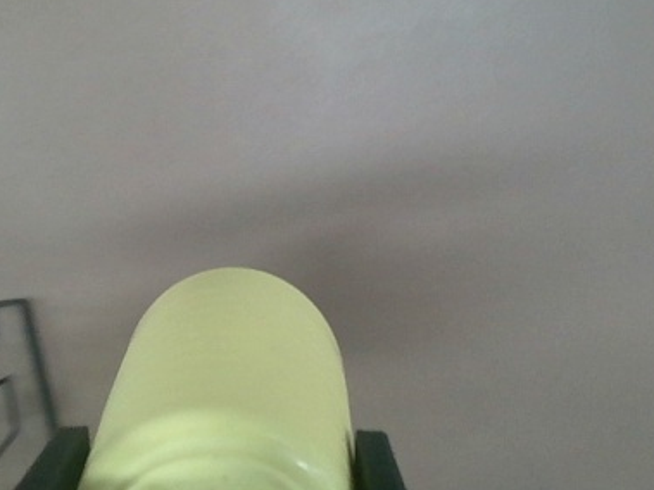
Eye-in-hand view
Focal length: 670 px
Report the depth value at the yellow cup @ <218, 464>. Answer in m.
About 0.123 meters.
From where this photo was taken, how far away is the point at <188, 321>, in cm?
About 16.5 centimeters.
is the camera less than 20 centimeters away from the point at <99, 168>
Nope.
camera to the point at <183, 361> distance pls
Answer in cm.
About 14.5 centimeters.
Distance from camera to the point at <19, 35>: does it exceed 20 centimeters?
Yep.
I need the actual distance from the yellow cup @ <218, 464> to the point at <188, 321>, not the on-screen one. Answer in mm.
About 49 millimeters.
